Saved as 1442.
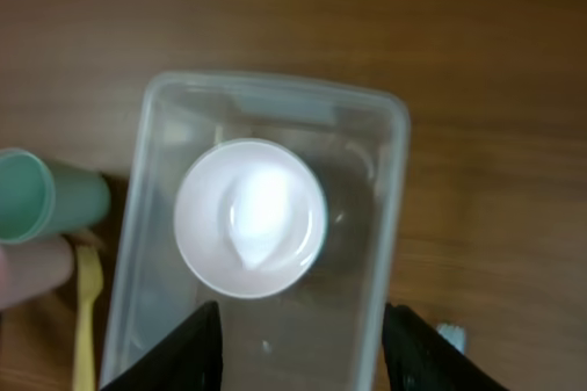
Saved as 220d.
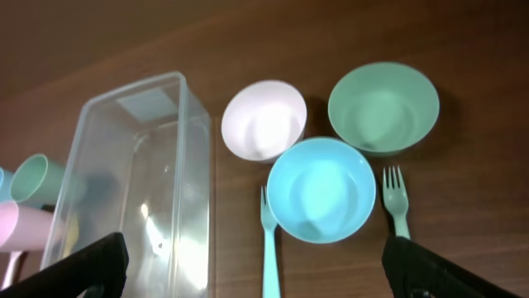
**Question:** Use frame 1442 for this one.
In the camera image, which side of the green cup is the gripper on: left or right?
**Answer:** right

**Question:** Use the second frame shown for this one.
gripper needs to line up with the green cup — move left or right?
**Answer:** left

